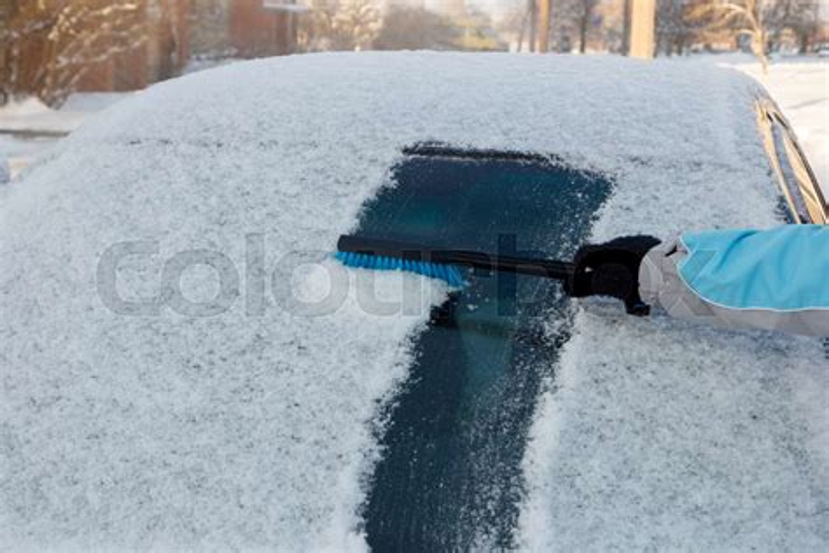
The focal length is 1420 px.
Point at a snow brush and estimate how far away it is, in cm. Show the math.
Pixel: (439, 259)
Edge pixels: (336, 252), (572, 272)
Size in the image = √((572 − 336)² + (272 − 252)²) = 237 px
Actual size ≈ 38.4 cm
Distance = focal length × actual size / size in the image = 1420 × 38.4 / 237 = 230.1 cm
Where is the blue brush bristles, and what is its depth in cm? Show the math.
Pixel: (403, 266)
Edge pixels: (334, 256), (462, 275)
Size in the image = √((462 − 334)² + (275 − 256)²) = 129 px
Actual size ≈ 20.8 cm
Distance = focal length × actual size / size in the image = 1420 × 20.8 / 129 = 229.0 cm
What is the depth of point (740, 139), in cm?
244.6
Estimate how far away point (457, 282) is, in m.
2.27
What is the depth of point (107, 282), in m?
2.31
